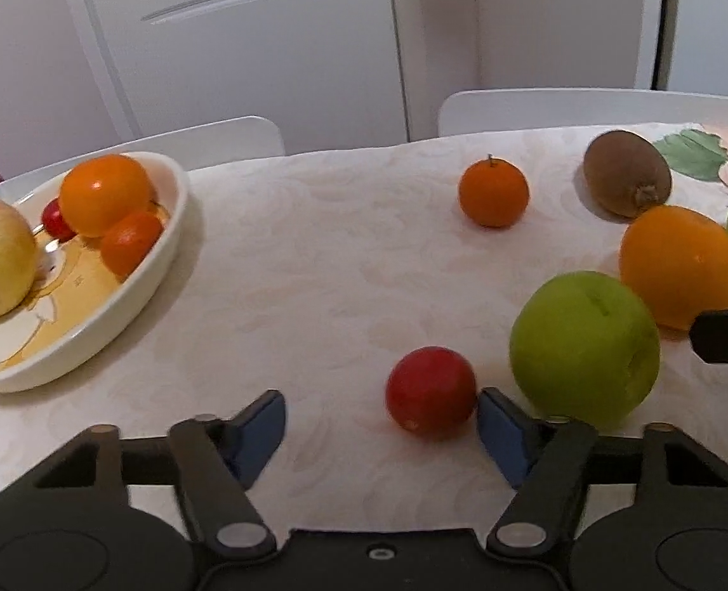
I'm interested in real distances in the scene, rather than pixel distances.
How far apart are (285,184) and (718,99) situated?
313 mm

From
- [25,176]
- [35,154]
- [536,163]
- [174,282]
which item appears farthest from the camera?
[35,154]

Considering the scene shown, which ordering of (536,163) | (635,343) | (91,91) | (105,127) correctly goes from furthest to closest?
(105,127) > (91,91) > (536,163) > (635,343)

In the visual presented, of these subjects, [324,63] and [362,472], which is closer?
[362,472]

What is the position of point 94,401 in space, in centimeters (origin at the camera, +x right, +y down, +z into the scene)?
(-12.6, 4.9, 19.2)

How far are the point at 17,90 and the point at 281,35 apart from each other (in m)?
0.64

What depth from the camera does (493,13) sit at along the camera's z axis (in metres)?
0.78

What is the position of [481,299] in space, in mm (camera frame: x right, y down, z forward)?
(51, 2, 203)

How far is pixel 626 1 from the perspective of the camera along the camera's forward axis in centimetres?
29.2

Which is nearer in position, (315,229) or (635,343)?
(635,343)

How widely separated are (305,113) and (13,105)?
74.0 centimetres

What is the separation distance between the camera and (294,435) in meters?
0.17

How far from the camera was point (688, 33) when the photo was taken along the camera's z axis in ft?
0.91

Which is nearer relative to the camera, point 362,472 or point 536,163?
point 362,472

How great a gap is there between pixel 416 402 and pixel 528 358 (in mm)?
38

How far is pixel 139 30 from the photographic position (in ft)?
3.18

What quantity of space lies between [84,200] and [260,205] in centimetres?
10.8

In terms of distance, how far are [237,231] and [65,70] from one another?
3.558ft

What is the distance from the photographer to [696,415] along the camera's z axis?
14.3 cm

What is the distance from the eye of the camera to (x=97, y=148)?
1084mm

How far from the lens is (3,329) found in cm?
22.9

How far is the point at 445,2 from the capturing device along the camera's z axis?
93.4 centimetres

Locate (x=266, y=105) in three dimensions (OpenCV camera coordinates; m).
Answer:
(-0.256, -0.493, 1.147)
